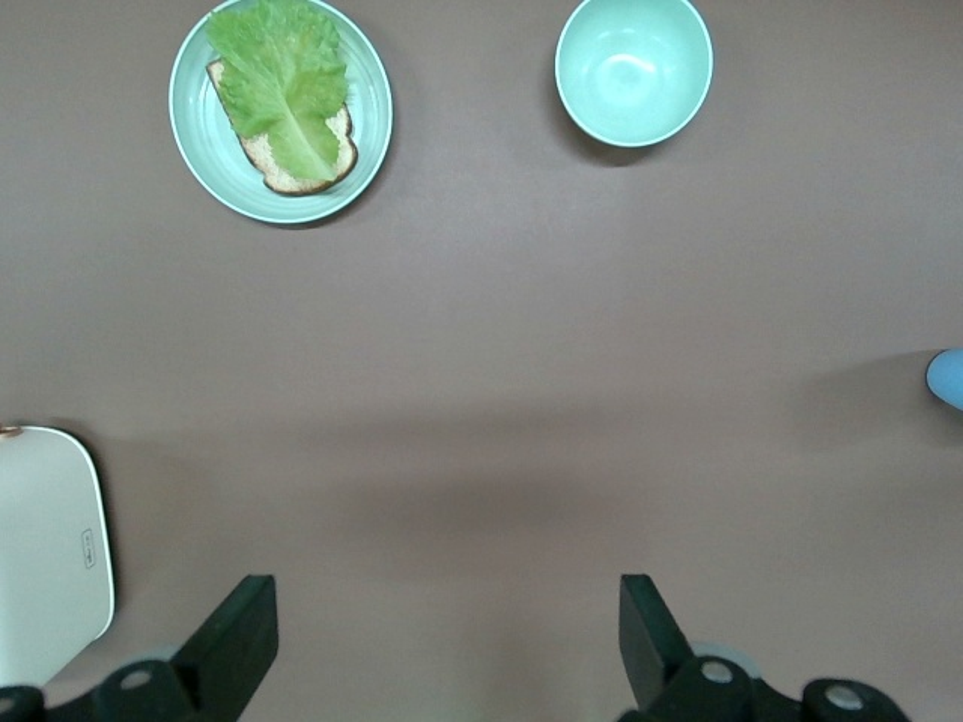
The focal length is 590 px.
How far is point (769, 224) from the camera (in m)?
0.570
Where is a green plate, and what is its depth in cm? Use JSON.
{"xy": [215, 158], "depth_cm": 54.1}
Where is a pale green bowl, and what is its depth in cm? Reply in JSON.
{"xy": [634, 59], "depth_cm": 53.4}
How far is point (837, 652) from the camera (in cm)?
64.6
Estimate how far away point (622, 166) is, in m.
0.558
